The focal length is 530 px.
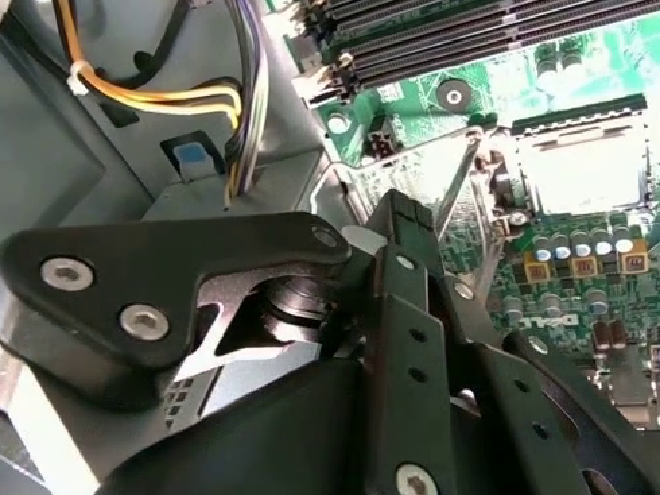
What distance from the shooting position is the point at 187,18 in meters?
0.201

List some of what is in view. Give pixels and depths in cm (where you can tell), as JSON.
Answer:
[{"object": "small capacitors", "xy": [582, 246], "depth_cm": 19.9}, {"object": "socket", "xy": [589, 167], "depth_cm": 17.8}, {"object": "thin metal lever", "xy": [455, 189]}]

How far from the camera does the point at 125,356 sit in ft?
0.227

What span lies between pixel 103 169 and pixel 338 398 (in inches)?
8.08

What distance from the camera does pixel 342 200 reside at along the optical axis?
23.0 centimetres

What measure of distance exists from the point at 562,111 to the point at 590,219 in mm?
48

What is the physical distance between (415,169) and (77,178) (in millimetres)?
143

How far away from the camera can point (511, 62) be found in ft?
0.552

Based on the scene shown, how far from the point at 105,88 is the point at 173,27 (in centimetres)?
6.1

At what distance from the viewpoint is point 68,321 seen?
69 mm

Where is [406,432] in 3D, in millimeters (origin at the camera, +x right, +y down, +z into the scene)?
(10, 25, 70)

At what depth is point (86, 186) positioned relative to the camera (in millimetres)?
237

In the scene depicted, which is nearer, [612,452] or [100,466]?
[100,466]

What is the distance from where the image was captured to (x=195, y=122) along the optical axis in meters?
0.230

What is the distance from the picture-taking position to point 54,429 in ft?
0.228

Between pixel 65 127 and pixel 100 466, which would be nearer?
pixel 100 466

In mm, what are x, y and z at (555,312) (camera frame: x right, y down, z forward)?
(100, 29, 230)

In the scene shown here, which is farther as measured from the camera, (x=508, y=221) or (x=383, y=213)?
(x=508, y=221)
